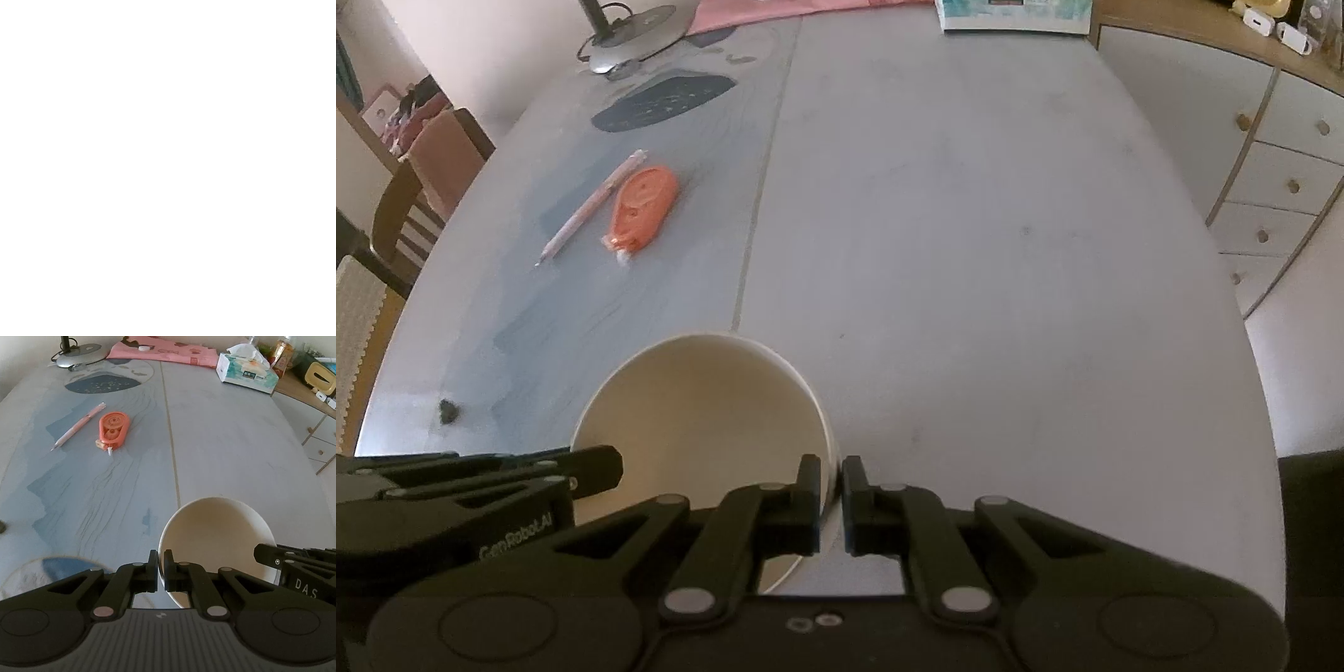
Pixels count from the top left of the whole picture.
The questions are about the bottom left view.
I'd like to know which is nearer the camera: the pink cloth at pixel (162,352) or the broad grey-blue tabletop at pixel (214,439).

It looks like the broad grey-blue tabletop is nearer.

What depth does the camera see the tissue box at pixel (245,372) at (cm)? Round it.

That's 39 cm.

closer one? the white bowl at pixel (216,538) / the pink pen at pixel (77,426)

It's the white bowl.

Is the separation between the spot at pixel (231,583) and the camera under 10 cm? Return a boolean.

True

What's the distance from my viewpoint to the orange tape dispenser at pixel (113,430) (cm)? Round it.

Looks like 28 cm.

I'd like to know the distance between the broad grey-blue tabletop at pixel (214,439) and the spot at pixel (29,442). (Unit: cm) Round it.

33 cm or so.

